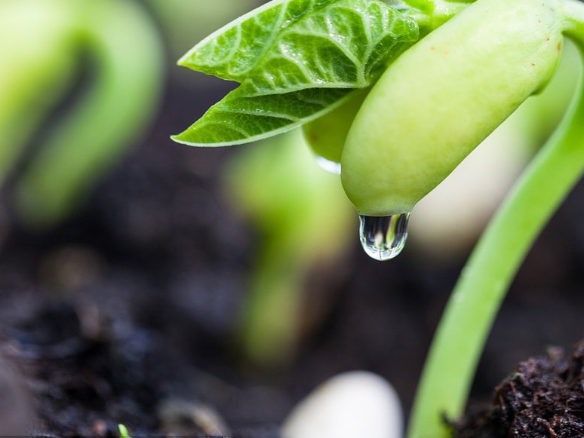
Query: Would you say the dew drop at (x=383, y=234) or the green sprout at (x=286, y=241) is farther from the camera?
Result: the green sprout
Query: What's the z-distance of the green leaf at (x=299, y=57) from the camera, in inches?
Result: 3.1 inches
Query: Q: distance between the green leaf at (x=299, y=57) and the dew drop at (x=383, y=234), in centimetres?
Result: 1.4 centimetres
